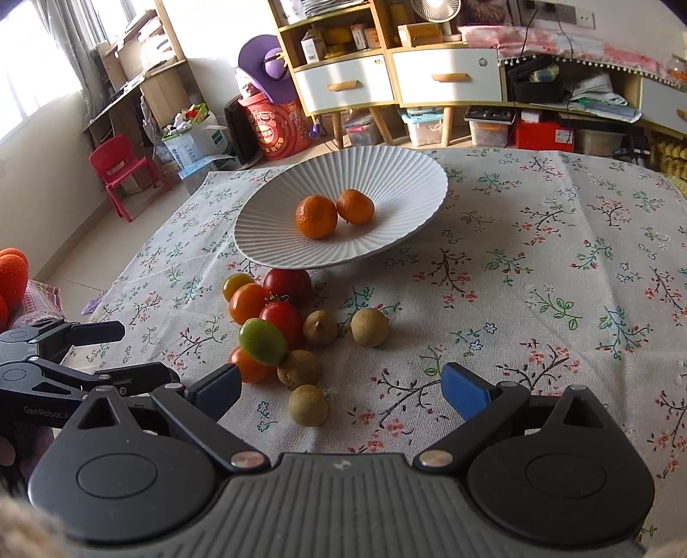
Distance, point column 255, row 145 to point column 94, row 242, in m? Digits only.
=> 1.243
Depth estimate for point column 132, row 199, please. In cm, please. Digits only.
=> 187.7
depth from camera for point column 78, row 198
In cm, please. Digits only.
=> 170.5
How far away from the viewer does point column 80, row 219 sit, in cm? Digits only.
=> 175.0
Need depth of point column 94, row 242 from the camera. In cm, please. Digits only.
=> 158.9
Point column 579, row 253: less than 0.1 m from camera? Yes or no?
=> no
